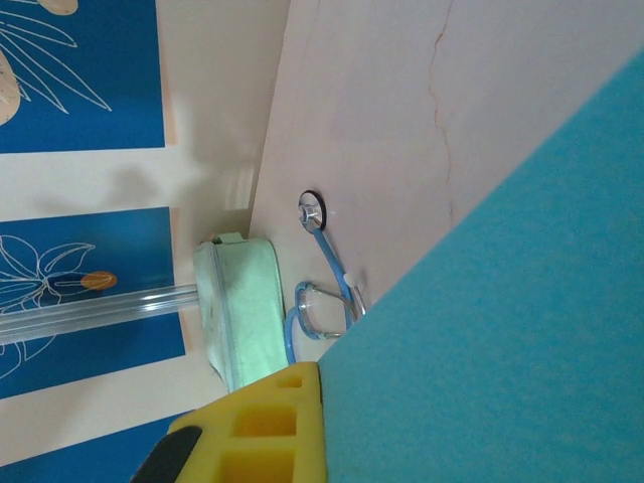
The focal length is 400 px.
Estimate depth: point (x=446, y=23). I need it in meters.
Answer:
0.214 meters
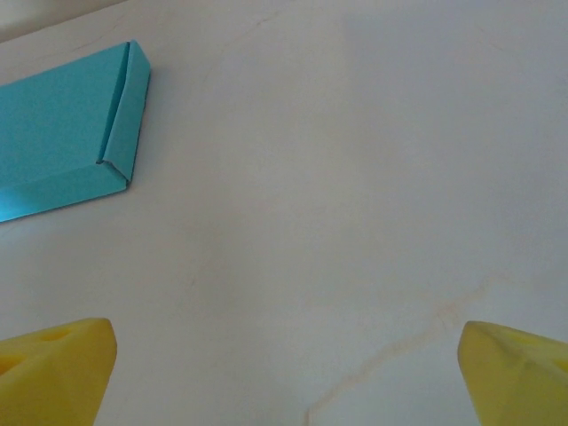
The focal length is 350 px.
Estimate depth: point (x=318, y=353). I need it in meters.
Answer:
0.161 meters
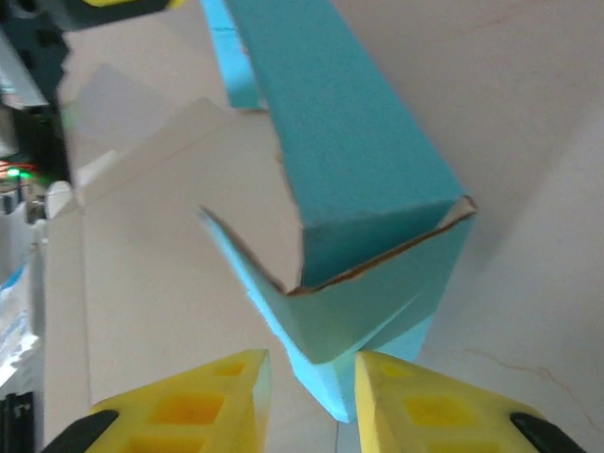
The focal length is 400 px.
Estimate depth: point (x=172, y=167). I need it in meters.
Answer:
0.317 meters
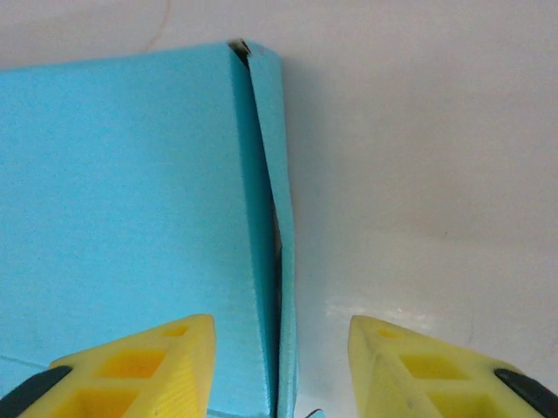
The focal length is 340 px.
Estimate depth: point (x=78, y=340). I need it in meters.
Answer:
0.152 meters
